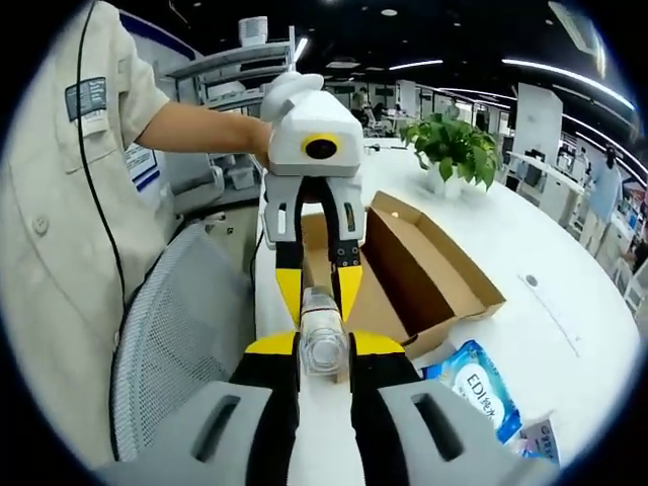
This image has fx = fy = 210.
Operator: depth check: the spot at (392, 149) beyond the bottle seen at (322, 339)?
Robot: Yes.
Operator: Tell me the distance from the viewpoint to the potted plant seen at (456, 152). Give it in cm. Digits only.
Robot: 53.6
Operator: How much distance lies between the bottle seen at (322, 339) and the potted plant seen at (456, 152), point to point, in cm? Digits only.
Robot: 67.9
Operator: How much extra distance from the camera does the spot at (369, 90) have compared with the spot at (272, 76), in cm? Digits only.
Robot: 223.7
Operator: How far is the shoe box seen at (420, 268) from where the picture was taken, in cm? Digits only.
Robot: 28.5
